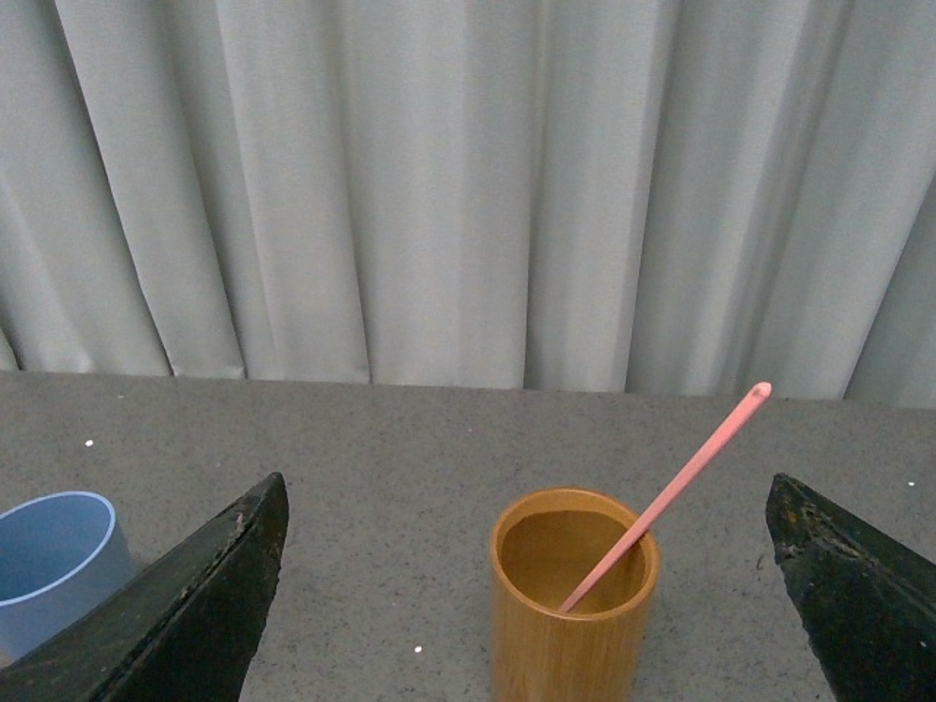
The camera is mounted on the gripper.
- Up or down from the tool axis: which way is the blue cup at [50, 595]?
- Down
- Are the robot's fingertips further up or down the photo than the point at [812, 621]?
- Up
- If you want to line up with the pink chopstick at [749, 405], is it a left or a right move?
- Right
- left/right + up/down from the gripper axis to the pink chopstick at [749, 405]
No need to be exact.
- Right: 11 cm, down: 7 cm
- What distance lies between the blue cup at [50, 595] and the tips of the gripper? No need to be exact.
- About 31 cm
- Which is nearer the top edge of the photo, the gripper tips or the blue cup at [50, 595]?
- The gripper tips
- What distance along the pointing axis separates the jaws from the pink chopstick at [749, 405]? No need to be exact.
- About 13 cm
